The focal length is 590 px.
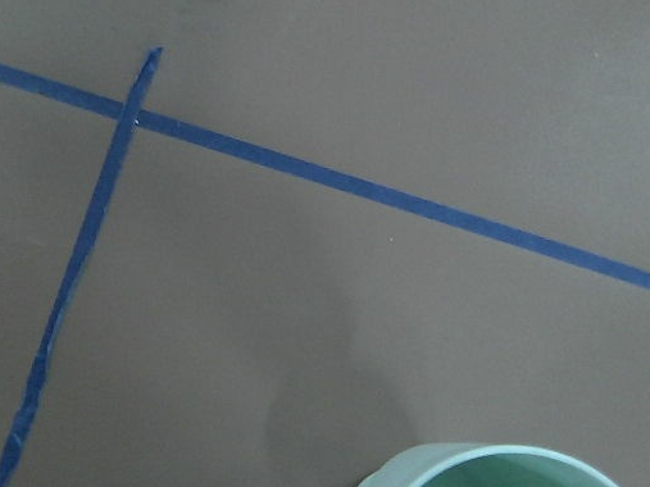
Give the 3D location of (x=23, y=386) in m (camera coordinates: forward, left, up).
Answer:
(0.306, 0.156, -0.074)

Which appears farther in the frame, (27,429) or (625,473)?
(625,473)

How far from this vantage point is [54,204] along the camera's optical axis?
0.315 meters

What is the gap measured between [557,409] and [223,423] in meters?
0.185

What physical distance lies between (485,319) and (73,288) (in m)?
0.223

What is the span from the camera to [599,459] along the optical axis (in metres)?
0.331

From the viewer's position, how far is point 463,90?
34.2 cm

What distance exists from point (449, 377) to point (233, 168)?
0.165 m

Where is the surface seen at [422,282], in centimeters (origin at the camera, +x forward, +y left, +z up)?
(33.0, -5.4, -2.2)

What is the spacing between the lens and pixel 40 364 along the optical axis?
12.09 inches

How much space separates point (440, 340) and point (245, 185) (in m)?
0.137

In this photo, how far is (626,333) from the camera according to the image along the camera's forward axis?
339mm

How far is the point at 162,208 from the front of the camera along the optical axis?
0.320 m

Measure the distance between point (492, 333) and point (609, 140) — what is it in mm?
132

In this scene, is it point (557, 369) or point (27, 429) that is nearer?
point (27, 429)

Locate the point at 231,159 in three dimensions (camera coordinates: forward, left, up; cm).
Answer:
(32.6, 5.1, 4.6)

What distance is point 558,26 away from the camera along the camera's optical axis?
0.351 metres

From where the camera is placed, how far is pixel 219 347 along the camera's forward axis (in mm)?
317

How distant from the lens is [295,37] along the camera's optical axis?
0.335 m

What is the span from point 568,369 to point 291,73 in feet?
0.746
